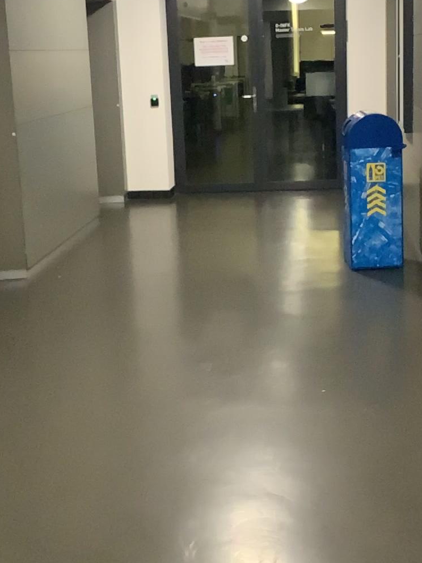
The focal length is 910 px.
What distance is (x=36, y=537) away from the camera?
300cm

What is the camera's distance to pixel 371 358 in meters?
4.46

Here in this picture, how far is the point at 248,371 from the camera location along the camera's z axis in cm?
438

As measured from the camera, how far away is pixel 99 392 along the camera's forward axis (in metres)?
4.19

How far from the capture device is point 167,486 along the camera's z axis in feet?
10.8

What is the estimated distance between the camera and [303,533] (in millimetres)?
2949

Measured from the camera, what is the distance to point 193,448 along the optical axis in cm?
360
